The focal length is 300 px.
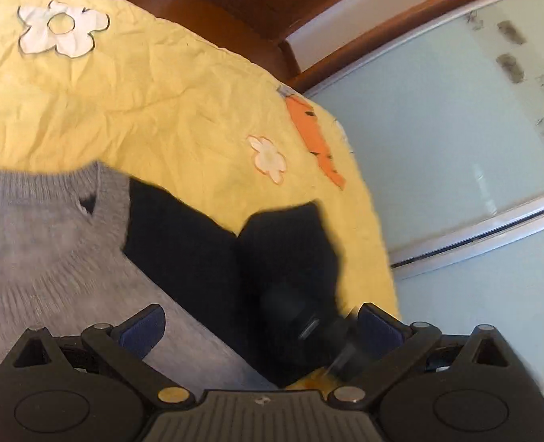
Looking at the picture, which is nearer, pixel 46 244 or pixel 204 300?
pixel 46 244

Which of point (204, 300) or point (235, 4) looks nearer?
point (204, 300)

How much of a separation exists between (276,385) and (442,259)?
737mm

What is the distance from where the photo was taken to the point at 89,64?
0.655 feet

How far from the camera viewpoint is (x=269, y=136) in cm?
38.3

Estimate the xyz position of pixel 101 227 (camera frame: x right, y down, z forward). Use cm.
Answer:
(-11.7, 0.3, 18.1)

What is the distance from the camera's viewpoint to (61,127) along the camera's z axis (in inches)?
6.86

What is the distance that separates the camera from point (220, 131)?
311mm

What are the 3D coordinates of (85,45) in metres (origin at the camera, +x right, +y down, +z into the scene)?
(-0.168, -0.164, 0.198)

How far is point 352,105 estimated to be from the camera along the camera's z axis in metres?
1.055

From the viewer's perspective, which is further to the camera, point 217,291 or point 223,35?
point 223,35

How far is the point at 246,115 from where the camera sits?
358mm

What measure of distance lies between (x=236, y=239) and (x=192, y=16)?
1.668 m

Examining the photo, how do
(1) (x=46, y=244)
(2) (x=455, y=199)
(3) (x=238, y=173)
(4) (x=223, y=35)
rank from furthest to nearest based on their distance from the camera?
(4) (x=223, y=35) > (2) (x=455, y=199) > (3) (x=238, y=173) > (1) (x=46, y=244)

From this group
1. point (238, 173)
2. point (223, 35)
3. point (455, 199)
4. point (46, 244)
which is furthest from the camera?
point (223, 35)

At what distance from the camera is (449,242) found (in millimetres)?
775

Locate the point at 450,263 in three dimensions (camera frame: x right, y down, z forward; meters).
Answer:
(0.529, 0.121, 0.769)

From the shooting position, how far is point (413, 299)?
2.753 ft

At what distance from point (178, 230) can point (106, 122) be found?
10.8cm

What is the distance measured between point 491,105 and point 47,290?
1089mm

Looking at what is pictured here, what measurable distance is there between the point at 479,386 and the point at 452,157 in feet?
3.087

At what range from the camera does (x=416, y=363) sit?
7.0 centimetres

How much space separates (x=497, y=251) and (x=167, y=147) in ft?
2.847
